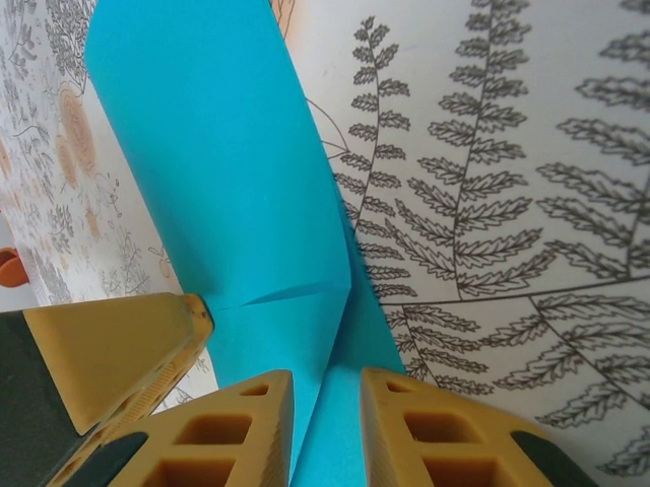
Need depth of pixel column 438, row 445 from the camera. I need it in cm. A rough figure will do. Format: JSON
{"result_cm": 6}
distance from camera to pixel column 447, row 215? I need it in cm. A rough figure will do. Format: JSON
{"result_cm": 7}
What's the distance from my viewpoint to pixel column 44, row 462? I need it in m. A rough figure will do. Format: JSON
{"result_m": 0.10}
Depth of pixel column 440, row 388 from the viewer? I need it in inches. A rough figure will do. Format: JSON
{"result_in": 3}
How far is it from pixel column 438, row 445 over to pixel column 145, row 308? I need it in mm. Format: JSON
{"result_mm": 91}
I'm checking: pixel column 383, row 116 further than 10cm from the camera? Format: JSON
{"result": false}
